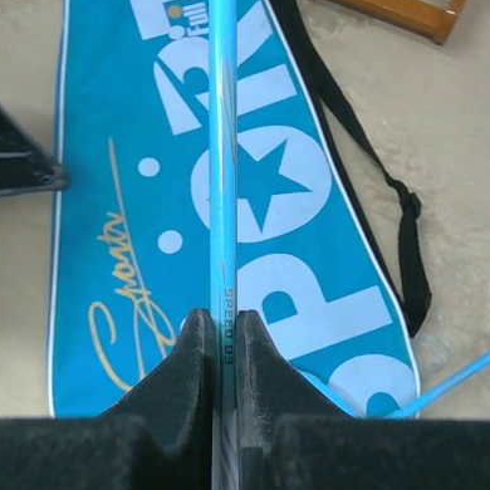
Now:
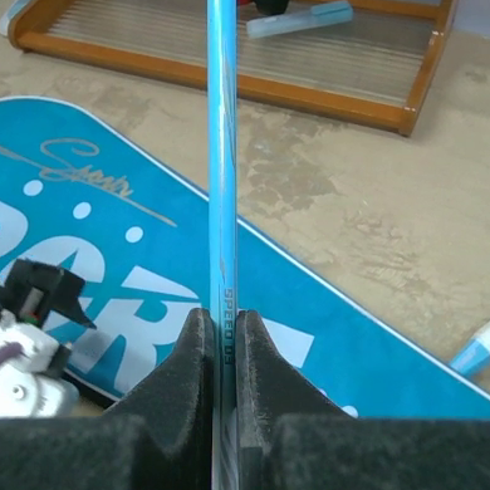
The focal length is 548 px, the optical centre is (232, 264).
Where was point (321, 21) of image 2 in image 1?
out of view
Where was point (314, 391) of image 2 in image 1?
on the gripper
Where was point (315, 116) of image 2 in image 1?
[337, 4]
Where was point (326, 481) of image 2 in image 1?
on the gripper
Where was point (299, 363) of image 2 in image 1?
[300, 310]
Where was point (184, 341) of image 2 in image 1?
on the gripper
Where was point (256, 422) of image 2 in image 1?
on the gripper
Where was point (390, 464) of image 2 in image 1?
on the gripper
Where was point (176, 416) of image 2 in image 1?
on the gripper
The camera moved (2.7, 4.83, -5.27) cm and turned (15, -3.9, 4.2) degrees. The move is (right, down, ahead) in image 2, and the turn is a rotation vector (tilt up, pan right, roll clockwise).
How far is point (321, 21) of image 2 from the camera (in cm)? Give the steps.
Same point in image 1: out of view, so can't triangulate
Depth by eye: about 60.0 cm
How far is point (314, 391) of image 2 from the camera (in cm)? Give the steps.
Same point in image 1: it moves with the camera, so can't triangulate
Depth by eye: about 9.0 cm
